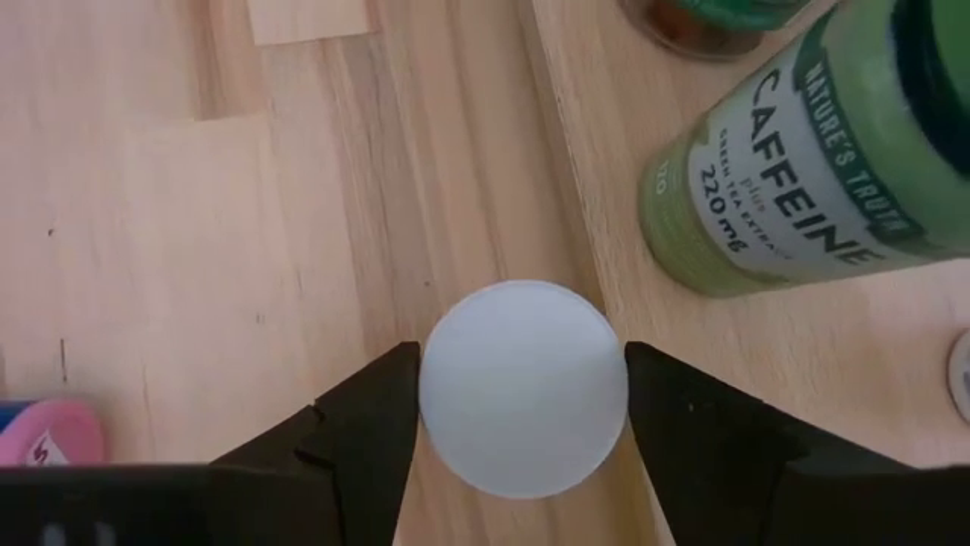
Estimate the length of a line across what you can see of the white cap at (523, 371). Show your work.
Actual size ≈ 4.4 cm
Edge pixels: (523, 279), (523, 498)
Size in pixels = 498 - 279 = 219 px
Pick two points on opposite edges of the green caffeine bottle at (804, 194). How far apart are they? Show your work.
Actual size ≈ 4.9 cm
Edge pixels: (804, 35), (804, 284)
Size in pixels = 284 - 35 = 249 px
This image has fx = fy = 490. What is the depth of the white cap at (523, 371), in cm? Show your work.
Depth = focal length · actual size / size in pixels = 490 · 4.4 / 219 = 9.8 cm
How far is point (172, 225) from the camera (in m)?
0.16
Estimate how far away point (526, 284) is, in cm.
10.4
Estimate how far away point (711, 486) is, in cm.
7.3
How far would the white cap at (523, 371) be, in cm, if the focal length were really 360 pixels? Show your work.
Depth = focal length · actual size / size in pixels = 360 · 4.4 / 219 = 7.2 cm
